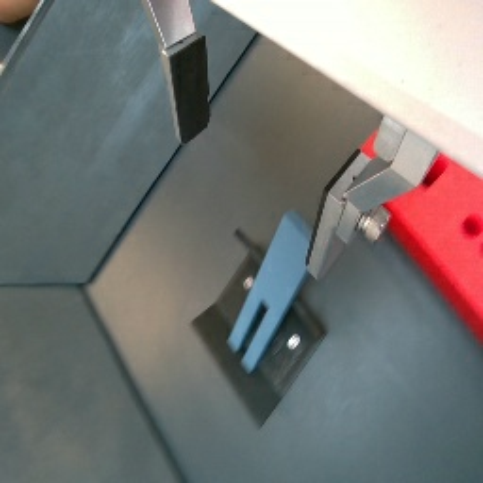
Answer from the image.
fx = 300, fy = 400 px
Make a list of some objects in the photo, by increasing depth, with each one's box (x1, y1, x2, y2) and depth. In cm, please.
red plastic block: [387, 155, 483, 343]; 27.7 cm
blue forked plastic part: [228, 211, 309, 372]; 28.2 cm
black plastic holder: [192, 230, 326, 426]; 34.4 cm

